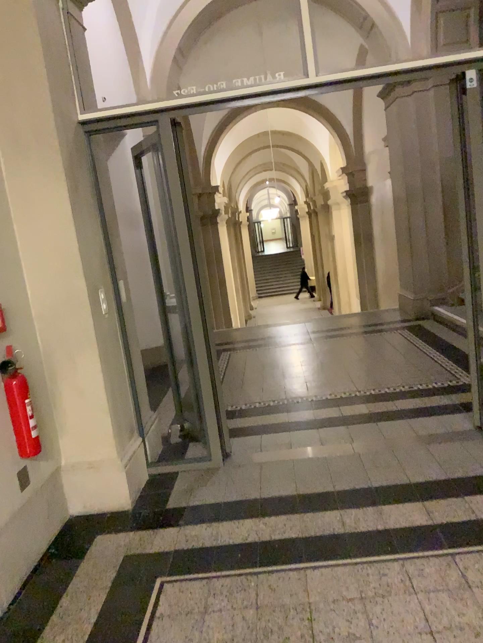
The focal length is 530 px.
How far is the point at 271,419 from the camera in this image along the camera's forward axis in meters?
4.09

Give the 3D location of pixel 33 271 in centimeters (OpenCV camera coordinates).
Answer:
(-109, -23, 281)

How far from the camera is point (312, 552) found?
7.73 feet

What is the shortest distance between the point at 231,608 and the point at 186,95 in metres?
2.58

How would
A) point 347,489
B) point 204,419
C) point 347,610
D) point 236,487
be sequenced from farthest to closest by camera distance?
point 204,419, point 236,487, point 347,489, point 347,610

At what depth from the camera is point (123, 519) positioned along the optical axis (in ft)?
9.37

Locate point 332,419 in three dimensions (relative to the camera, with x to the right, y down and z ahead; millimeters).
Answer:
(677, 777, 3951)

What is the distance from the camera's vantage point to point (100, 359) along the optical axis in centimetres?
292

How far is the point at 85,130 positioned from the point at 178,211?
675 millimetres

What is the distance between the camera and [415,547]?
7.50 feet

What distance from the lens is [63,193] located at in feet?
9.03

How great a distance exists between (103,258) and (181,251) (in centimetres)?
45

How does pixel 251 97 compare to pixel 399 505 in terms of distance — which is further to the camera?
pixel 251 97

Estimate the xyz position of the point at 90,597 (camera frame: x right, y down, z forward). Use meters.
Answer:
(-0.63, 1.19, 2.25)

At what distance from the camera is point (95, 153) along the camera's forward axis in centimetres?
313

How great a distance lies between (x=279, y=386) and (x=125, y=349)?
2.01m

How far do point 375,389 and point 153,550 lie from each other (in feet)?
8.37

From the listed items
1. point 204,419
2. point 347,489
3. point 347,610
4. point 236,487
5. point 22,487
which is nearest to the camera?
point 347,610

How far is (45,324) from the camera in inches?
113

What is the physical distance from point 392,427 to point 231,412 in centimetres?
132

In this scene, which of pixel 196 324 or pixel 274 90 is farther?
pixel 196 324

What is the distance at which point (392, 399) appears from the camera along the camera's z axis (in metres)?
4.22

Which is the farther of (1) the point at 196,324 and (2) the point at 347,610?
(1) the point at 196,324
